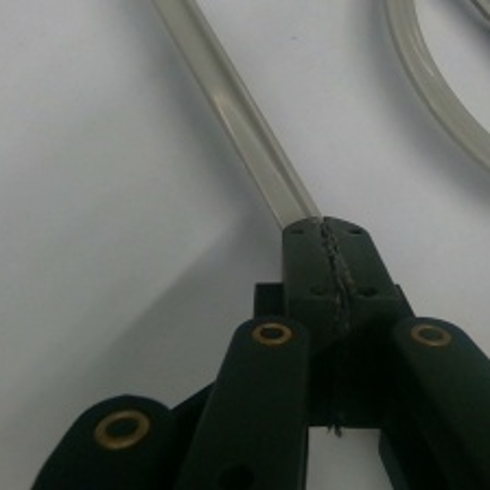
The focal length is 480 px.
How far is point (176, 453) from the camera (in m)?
0.058
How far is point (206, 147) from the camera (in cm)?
12.9
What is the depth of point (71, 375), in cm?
12.1
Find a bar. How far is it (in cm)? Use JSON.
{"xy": [239, 106], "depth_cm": 12.9}
